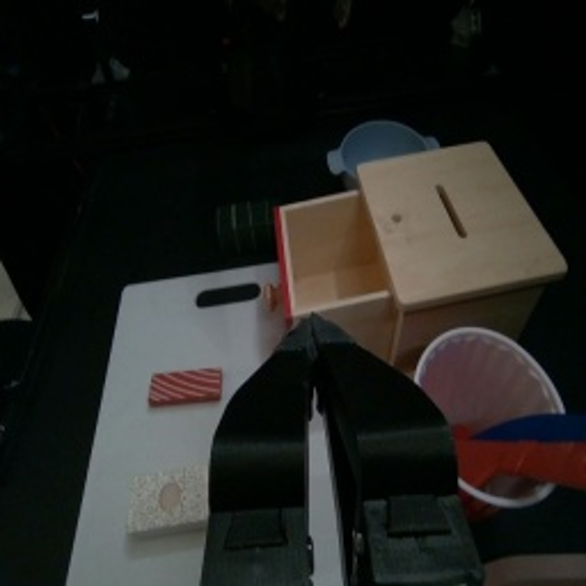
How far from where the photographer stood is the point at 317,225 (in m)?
0.395

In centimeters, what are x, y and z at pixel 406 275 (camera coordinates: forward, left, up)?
(30.4, -9.4, 1.0)

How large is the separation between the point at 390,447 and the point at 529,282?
28.6 centimetres

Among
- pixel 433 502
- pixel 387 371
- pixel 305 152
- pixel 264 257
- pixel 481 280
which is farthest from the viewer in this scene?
pixel 305 152

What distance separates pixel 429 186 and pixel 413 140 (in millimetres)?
172

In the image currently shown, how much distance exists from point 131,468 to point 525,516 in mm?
355

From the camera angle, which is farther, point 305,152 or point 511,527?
point 305,152

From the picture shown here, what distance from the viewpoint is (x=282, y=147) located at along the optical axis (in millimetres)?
612

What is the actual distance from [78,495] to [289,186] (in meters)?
0.396

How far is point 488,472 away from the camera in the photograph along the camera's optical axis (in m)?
0.224

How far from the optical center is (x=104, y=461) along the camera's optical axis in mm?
346

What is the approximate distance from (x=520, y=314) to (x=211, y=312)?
32.8 centimetres

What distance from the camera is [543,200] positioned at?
505 mm

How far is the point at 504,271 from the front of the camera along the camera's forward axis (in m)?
0.298

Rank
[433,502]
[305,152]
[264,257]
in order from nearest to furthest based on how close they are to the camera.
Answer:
[433,502]
[264,257]
[305,152]

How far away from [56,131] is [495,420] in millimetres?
822

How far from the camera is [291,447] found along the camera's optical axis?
2.87 inches

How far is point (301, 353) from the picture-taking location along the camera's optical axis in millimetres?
108

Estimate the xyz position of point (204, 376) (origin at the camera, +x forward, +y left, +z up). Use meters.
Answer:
(0.379, 0.095, -0.068)

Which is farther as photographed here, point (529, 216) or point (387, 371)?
point (529, 216)

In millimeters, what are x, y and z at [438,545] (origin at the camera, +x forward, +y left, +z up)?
(66, -27, -36)

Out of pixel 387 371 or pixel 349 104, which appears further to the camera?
pixel 349 104

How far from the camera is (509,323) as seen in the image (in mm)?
339
